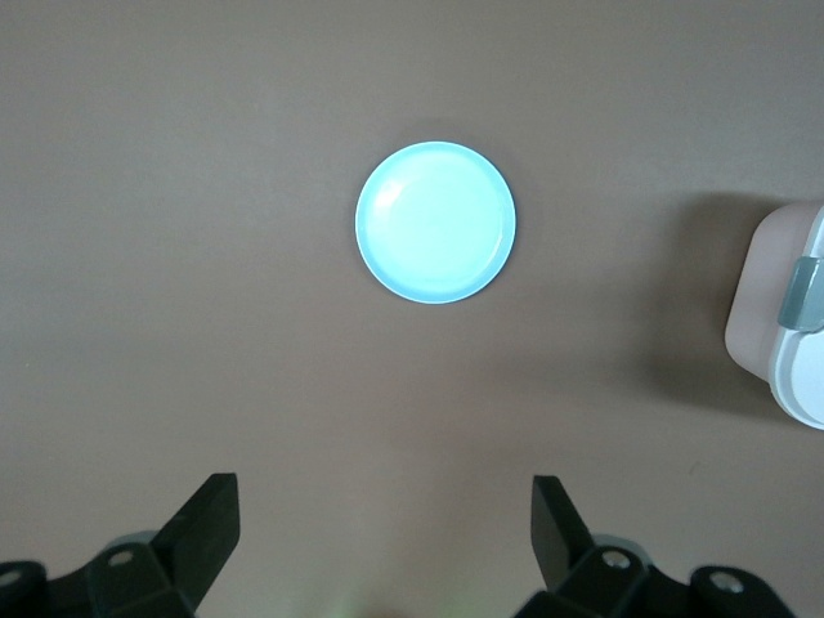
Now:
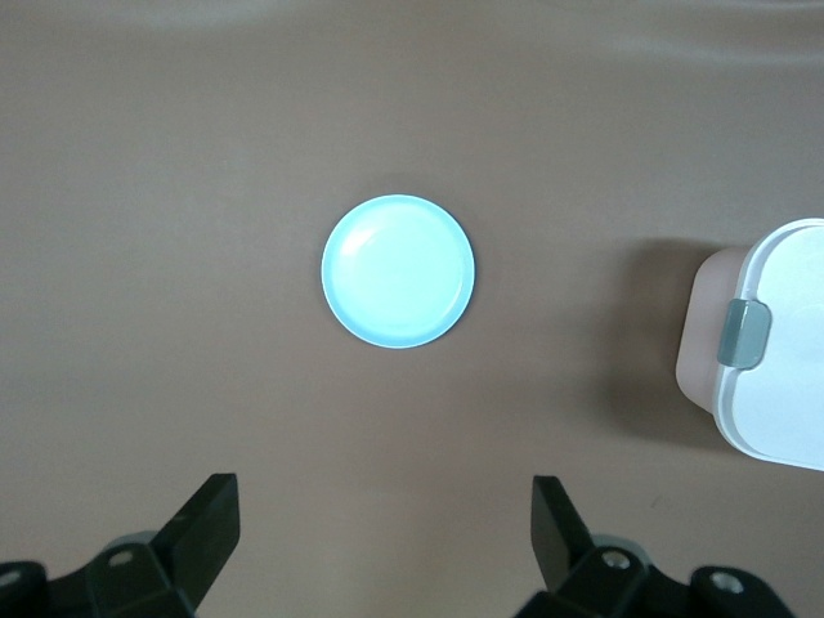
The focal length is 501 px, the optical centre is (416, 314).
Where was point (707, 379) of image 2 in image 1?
[763, 342]
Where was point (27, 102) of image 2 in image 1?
[53, 41]
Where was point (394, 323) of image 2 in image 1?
[430, 278]
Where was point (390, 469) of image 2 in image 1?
[422, 426]
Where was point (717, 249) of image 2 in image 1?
[781, 204]
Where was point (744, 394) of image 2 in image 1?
[807, 360]
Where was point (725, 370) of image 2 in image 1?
[786, 333]
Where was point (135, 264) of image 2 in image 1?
[166, 213]
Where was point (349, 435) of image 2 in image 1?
[381, 391]
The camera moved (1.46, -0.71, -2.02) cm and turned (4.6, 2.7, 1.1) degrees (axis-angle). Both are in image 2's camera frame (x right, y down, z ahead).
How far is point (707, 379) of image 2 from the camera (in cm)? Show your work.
In image 1: (763, 342)
Lens distortion: small
Corrected for the turn = (763, 342) rotated by (-4.6, -2.7, -1.1) degrees = (732, 375)
Disparity in x = 732 - 707 = 25 px
Pixels from centre = 732 - 416 = 316 px
Depth = (focal length · move right - pixels from centre · move ahead) / disparity = (501 · 1.46 - 316 · (-2.02)) / 25 = (731.46 - (-638.32)) / 25 = 1369.78 / 25 = 54.8 cm
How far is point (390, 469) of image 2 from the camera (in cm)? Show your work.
In image 1: (422, 426)
Lens distortion: small
Corrected for the turn = (422, 426) rotated by (-4.6, -2.7, -1.1) degrees = (401, 469)
Disparity in x = 401 - 390 = 11 px
Pixels from centre = 401 - 416 = -15 px
Depth = (focal length · move right - pixels from centre · move ahead) / disparity = (501 · 1.46 - (-15) · (-2.02)) / 11 = (731.46 - 30.3) / 11 = 701.16 / 11 = 63.7 cm
